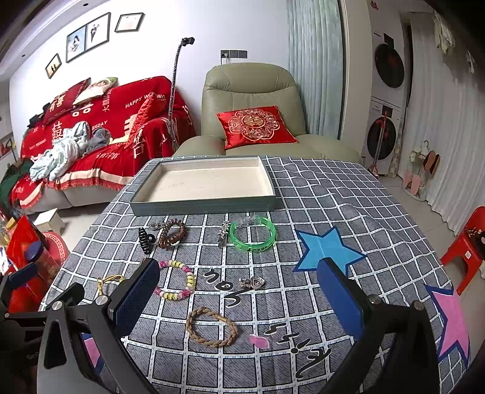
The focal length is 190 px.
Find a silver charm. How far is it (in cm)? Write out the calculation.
Pixel: (255, 282)
Endpoints: (239, 282), (265, 282)
Apparent span = 265 − 239 = 26 px
True span ≈ 3.4 cm
Depth = focal length × true span ÷ apparent span = 190 × 3.4 ÷ 26 = 24.8 cm
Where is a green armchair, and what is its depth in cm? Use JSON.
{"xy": [233, 86], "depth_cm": 117.4}
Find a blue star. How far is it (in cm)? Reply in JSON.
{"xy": [327, 245], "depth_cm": 28.0}
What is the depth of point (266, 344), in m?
0.162
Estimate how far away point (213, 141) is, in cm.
101.7
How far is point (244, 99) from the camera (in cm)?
119.3
